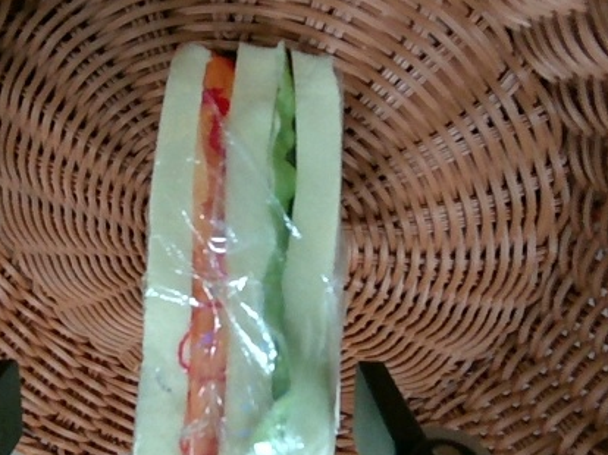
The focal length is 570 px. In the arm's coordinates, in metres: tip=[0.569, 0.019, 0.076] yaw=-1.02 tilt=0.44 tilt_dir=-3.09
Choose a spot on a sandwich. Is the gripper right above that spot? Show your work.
Sandwich: pixel (238, 357)
Spot straight below the gripper: (192, 368)
Gap right in the image ≈ 0.016 m
Gap up in the image ≈ 0.021 m
Image right, in the arm's axes = (cos(yaw), sin(yaw)) = (cos(-1.02), sin(-1.02)) = (0.523, -0.852)
Image up, in the arm's axes = (-sin(yaw), cos(yaw)) = (0.852, 0.523)
Move = gap right × image right + gap up × image up = 0.016 × (0.523, -0.852) + 0.021 × (0.852, 0.523) = (0.026, -0.003) m
Target = tip + move = (0.569, 0.019) + (0.026, -0.003) = (0.595, 0.016) m
Length of the move = √(0.026² + (-0.003)²) = 0.026 m
Lined up (within 0.02 m)? 0.026 ≥ 0.02, so no
